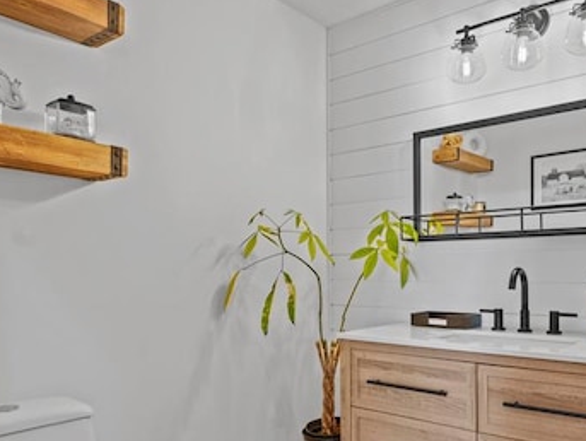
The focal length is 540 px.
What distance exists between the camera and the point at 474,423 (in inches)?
63.9

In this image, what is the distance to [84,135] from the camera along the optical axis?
1871mm

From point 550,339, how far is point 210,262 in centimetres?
143

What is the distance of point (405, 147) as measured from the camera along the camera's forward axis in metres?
2.61

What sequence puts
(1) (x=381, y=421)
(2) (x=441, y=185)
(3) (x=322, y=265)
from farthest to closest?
(3) (x=322, y=265) → (2) (x=441, y=185) → (1) (x=381, y=421)

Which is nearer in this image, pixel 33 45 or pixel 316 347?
pixel 33 45

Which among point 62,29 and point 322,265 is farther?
point 322,265

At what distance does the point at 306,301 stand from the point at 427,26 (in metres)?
1.45

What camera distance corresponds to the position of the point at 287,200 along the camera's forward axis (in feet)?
8.98

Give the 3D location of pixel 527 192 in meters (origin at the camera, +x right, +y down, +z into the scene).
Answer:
(0.96, -0.12, 2.11)

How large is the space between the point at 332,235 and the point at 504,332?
1.15 m

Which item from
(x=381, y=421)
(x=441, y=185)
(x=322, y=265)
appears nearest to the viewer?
(x=381, y=421)

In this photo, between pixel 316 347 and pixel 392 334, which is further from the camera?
pixel 316 347

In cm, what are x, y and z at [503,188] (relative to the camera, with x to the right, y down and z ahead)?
(89, -13, 219)

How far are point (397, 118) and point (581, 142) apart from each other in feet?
3.03

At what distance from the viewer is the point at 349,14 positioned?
2.90 metres

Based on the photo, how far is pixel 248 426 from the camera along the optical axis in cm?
245

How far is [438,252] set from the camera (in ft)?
7.90

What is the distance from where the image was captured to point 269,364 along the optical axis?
257 cm

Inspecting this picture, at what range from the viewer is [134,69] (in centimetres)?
222

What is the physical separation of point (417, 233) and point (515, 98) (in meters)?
0.71

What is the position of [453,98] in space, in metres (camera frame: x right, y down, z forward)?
(0.73, -0.55, 2.44)

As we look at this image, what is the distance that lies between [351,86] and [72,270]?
1.65 metres
